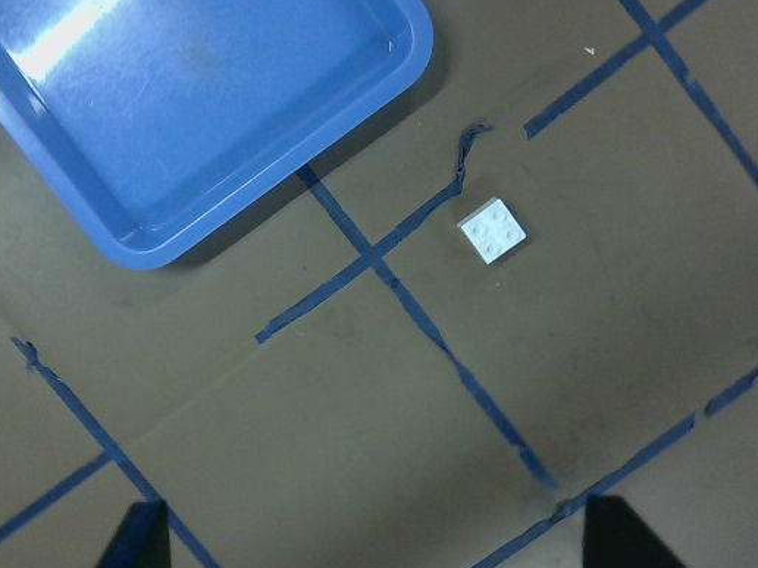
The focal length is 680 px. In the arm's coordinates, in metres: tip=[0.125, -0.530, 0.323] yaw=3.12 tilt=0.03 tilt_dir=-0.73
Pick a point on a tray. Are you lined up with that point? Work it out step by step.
Tray: pixel (166, 62)
Where the gripper would land: (351, 308)
Gap right in the image ≈ -0.123 m
Gap up in the image ≈ 0.173 m
Image right, in the arm's axes = (cos(yaw), sin(yaw)) = (cos(3.12), sin(3.12)) = (-1.000, 0.022)
Image up, in the arm's axes = (-sin(yaw), cos(yaw)) = (-0.022, -1.000)
Move = gap right · image right + gap up · image up = -0.123 · (-1.000, 0.022) + 0.173 · (-0.022, -1.000) = (0.119, -0.176) m
New position = tip + move = (0.125, -0.530) + (0.119, -0.176) = (0.244, -0.706) m
Distance to move = √(0.119² + (-0.176)²) = 0.212 m
Lined up (within 0.02 m)? 0.212 ≥ 0.02, so no
